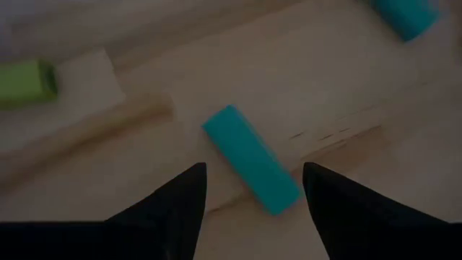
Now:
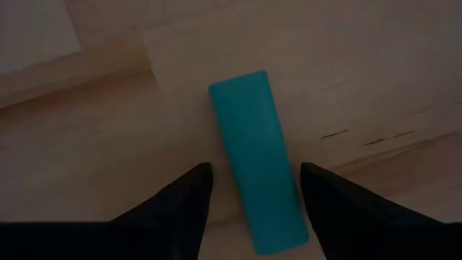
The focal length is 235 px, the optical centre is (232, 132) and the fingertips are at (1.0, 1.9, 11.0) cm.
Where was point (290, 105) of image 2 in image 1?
[262, 119]
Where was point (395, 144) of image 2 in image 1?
[341, 137]
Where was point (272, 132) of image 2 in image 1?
[252, 144]
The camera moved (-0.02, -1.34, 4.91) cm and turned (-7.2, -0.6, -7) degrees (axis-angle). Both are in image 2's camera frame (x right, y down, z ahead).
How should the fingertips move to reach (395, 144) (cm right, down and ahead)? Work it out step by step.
In image 1: (341, 137)
Lens distortion: small
Corrected for the turn = (341, 137) rotated by (7.2, 0.6, 7) degrees = (345, 121)
Parallax in x = 345 - 395 = -50 px
Pixels from centre = 345 - 232 = 113 px
Depth = (focal length · move right - pixels from centre · move ahead) / parallax = (235 · (-0.02) - 113 · 4.91) / (-50) = (-4.7 - 554.83) / (-50) = -559.53 / (-50) = 11.2 cm
Right of the camera = (x - centre x) · depth / focal length = (395 - 232) · 11.2 / 235 = 7.8 cm
Down from the camera = (y - centre y) · depth / focal length = (144 - 132) · 11.2 / 235 = 0.6 cm
Offset = (right, down, depth) - fingertips = (7.8, 0.6, 11.2) - (1.0, 1.9, 11.0) = (6.8, -1.3, 0.2) cm
If I closed now, would that point be between the fingertips? no
